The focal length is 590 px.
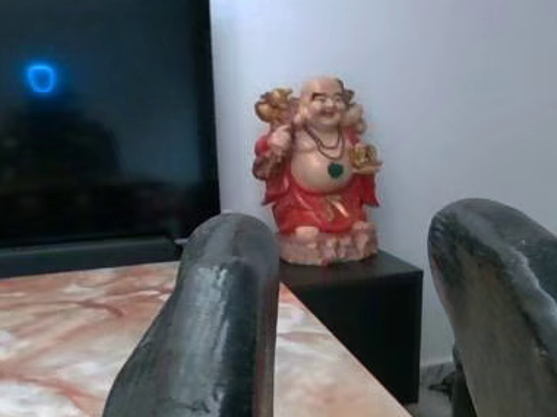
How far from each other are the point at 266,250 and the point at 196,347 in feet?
0.09

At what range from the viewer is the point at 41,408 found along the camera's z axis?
44.1 centimetres

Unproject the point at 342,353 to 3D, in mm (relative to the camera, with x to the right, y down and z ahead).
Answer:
(56, 127, 508)

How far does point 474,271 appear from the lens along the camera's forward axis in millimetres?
82

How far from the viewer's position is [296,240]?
149.5 centimetres

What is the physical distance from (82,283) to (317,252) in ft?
2.56

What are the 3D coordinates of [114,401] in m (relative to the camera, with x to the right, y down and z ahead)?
(-0.018, 0.021, 0.064)

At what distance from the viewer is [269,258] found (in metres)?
0.08

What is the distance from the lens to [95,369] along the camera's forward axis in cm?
50.5

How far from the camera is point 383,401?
1.388 feet

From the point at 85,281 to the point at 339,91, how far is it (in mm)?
933

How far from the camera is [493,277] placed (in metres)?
0.08

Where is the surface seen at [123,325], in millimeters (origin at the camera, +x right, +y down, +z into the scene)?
(-161, 122, 609)

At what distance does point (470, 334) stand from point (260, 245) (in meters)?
0.03

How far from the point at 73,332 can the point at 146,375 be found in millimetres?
581

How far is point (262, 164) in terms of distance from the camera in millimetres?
1468

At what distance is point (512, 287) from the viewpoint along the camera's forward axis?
70 mm
